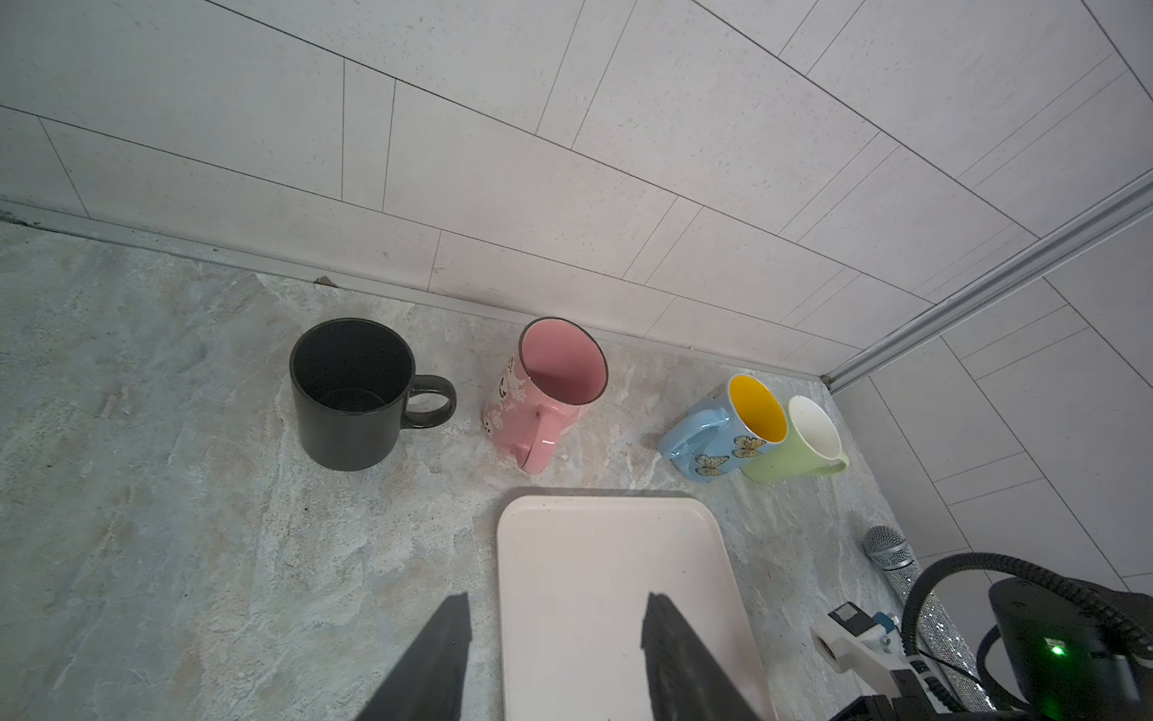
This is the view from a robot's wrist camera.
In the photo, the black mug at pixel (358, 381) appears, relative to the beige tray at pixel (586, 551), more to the left.
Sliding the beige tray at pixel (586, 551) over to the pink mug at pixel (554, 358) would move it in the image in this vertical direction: up.
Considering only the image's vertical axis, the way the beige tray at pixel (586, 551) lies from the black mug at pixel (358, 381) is down.
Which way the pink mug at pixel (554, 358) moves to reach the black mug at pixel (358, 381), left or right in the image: left.
